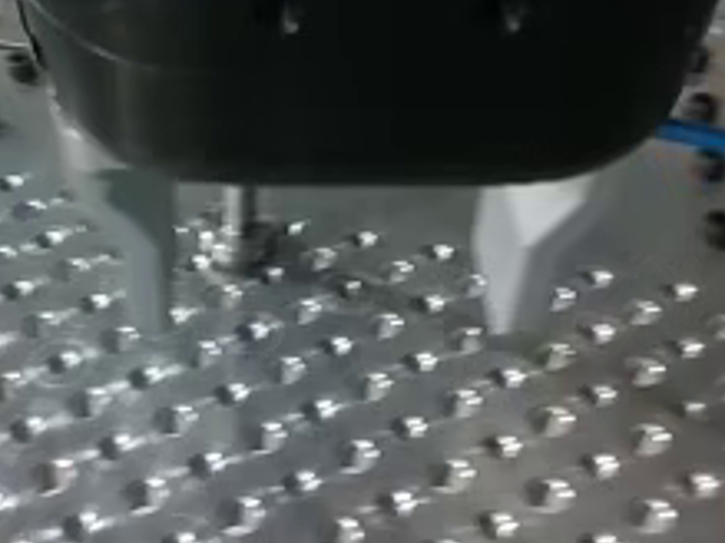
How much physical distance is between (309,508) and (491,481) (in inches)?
1.53

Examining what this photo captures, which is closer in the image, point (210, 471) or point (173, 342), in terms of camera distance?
point (210, 471)

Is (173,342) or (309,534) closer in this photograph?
(309,534)

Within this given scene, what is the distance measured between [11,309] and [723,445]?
16.5 cm

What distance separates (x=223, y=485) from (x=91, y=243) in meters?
0.084

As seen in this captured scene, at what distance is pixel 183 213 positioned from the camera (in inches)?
10.60

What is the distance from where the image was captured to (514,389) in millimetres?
235

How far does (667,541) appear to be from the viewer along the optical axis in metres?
0.209

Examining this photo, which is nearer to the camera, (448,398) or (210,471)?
(210,471)

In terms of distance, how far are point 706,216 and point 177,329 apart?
144mm

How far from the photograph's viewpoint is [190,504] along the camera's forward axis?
0.203 meters

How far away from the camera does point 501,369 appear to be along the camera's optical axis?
0.239 m

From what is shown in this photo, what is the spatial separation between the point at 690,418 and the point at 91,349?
13.6cm

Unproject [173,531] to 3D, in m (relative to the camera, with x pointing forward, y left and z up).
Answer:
(0.198, 0.037, -0.052)

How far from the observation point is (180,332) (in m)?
0.238

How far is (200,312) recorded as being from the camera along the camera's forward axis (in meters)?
0.243

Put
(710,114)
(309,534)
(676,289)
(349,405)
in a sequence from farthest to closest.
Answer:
(710,114), (676,289), (349,405), (309,534)

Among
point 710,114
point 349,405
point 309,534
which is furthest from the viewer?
point 710,114

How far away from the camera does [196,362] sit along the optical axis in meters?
0.231

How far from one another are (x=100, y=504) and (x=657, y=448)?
11.9cm

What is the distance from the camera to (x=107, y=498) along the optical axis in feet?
0.663

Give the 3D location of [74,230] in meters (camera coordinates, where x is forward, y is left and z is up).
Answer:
(0.262, 0.077, 0.011)

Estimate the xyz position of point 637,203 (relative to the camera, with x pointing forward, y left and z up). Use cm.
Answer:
(28.9, -7.6, 1.9)
